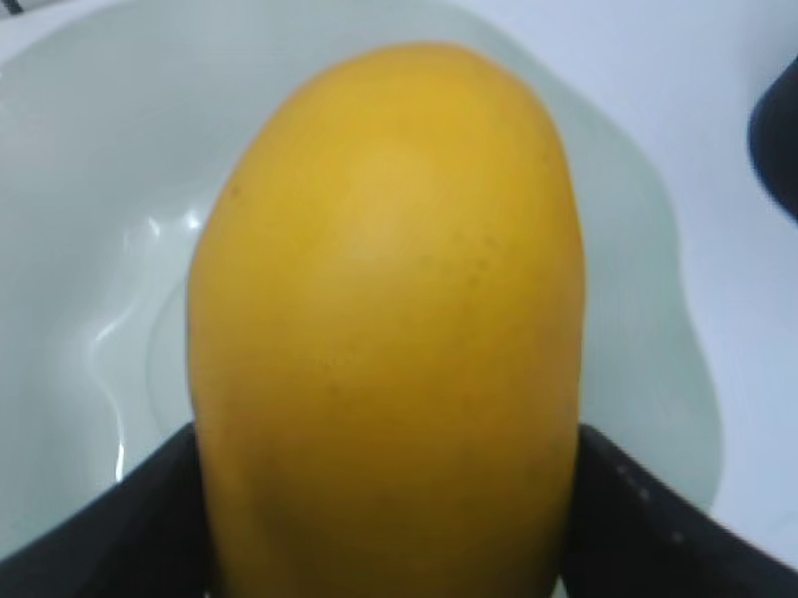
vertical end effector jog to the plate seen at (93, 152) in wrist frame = 45 millimetres up
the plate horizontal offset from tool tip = 87 millimetres to the left
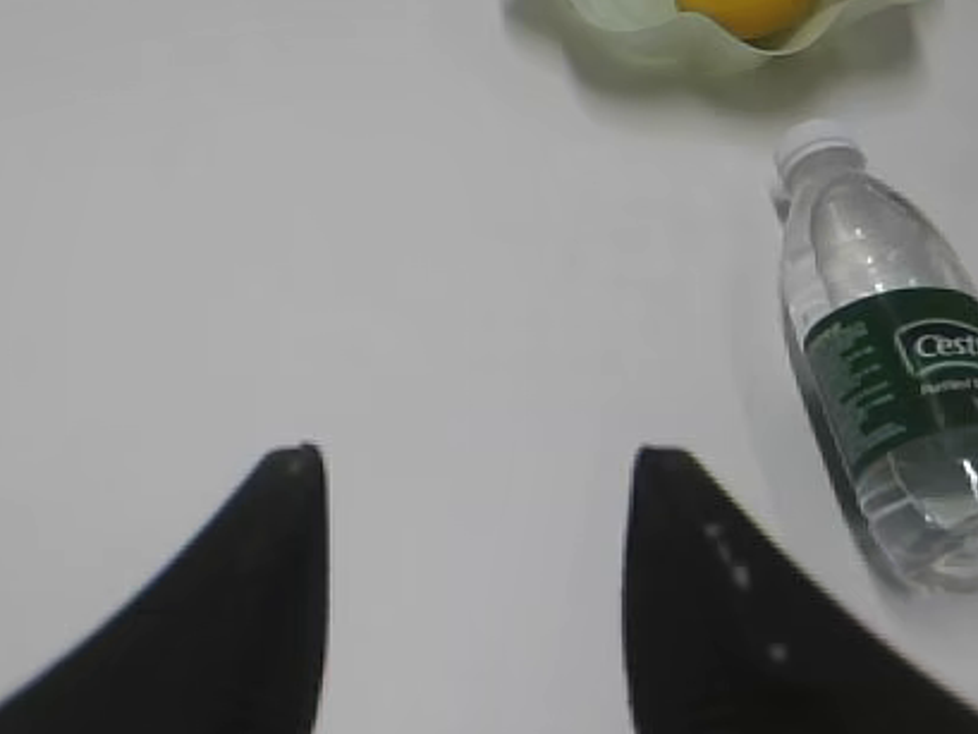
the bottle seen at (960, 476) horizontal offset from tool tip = 143 millimetres to the right
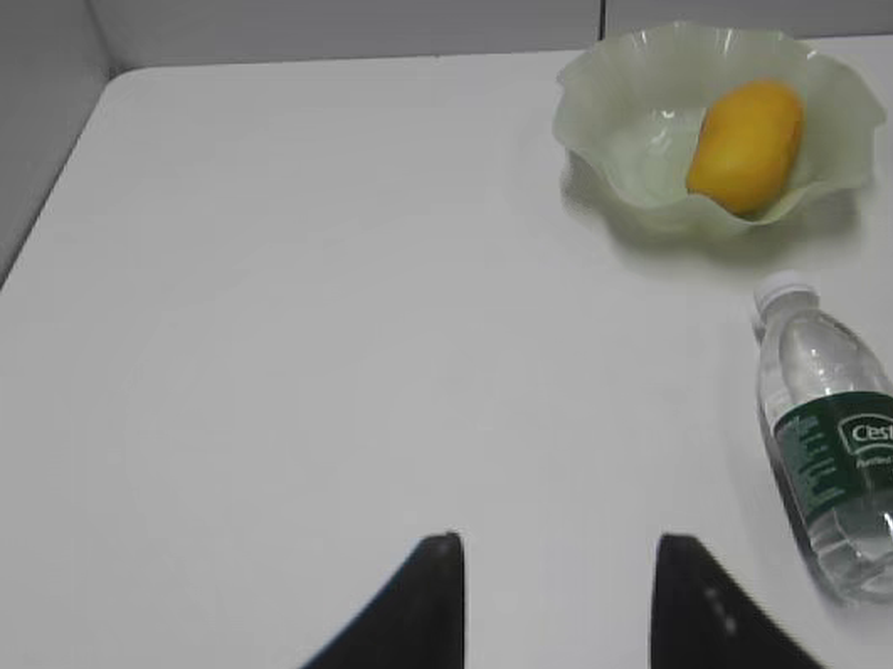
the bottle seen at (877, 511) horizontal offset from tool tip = 134 millimetres to the right
